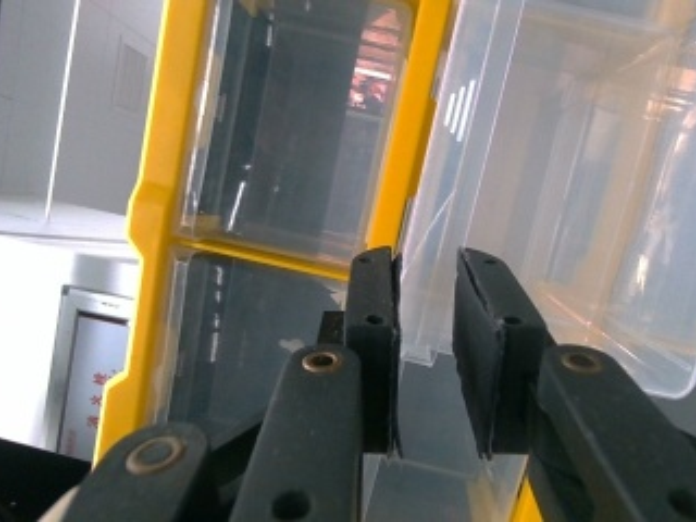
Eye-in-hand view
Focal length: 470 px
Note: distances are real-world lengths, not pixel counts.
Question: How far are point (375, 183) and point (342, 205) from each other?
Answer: Close to 1.7 centimeters.

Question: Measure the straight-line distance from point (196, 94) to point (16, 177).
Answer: Best guess: 149.9 centimeters.

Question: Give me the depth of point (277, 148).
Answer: Roughly 20.9 centimeters from the viewpoint.

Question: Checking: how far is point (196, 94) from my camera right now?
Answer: The depth is 19.4 centimeters.

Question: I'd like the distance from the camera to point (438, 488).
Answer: Its depth is about 22.1 centimeters.

